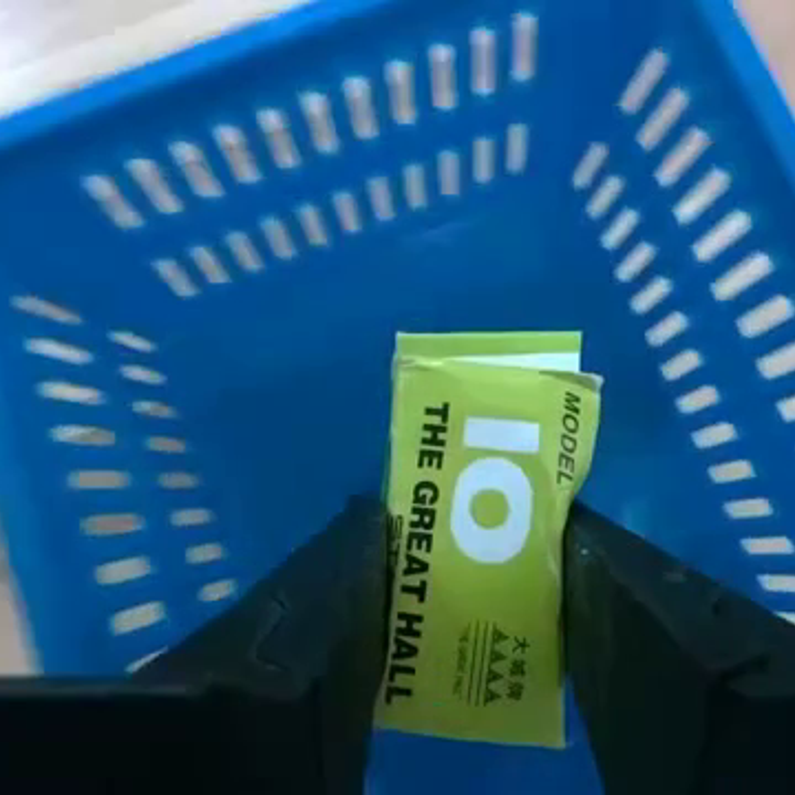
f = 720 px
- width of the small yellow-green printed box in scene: 2 cm
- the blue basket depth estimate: 14 cm
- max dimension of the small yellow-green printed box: 6 cm
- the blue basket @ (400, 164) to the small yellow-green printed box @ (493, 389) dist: 6 cm
